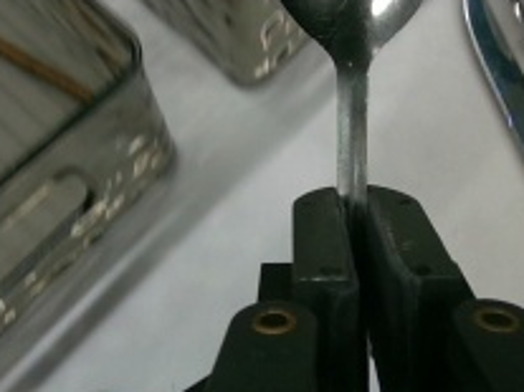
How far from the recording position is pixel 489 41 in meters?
0.22

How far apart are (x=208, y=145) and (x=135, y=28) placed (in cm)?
6.1

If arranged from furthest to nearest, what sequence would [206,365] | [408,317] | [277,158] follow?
[277,158] > [206,365] > [408,317]

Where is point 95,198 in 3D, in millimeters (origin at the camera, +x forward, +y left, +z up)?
(181, 53, -1)

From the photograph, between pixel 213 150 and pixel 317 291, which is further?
pixel 213 150

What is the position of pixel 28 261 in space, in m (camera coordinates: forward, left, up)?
(0.177, 0.072, -0.020)

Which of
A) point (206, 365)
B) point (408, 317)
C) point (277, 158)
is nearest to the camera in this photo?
point (408, 317)

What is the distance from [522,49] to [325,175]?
0.335 ft

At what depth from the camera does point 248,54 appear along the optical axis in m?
0.20

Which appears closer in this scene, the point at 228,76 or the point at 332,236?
the point at 332,236

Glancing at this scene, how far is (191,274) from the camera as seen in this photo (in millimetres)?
206

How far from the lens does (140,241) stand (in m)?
0.21

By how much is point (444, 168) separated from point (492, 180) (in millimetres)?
20

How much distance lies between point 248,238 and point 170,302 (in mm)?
37

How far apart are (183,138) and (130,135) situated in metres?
0.05

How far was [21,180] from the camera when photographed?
14.0 cm

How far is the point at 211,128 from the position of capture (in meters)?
0.22

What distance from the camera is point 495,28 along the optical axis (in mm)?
224

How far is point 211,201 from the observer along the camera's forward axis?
0.21 metres

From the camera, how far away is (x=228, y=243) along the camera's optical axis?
20.8 centimetres

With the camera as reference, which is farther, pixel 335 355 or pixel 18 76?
pixel 18 76

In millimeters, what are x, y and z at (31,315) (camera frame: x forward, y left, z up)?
(202, 81, -42)

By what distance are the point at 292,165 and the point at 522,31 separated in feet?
0.37
